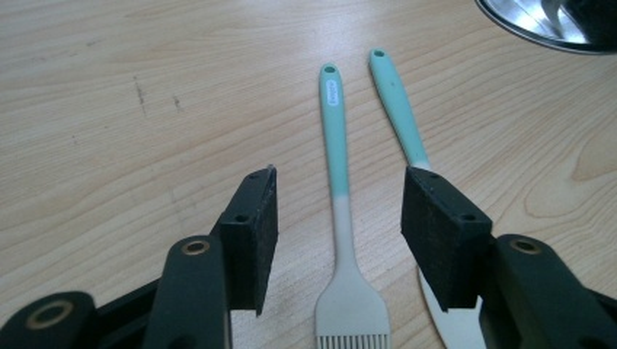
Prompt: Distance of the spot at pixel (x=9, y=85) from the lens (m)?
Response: 0.22m

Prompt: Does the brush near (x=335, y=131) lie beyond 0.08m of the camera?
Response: yep

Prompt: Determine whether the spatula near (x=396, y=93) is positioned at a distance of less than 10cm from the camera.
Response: nope

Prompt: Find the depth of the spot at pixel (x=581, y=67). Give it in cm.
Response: 24cm

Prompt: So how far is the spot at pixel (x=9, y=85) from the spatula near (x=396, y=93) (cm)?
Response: 27cm

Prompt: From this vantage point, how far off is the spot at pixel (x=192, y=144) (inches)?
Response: 8in

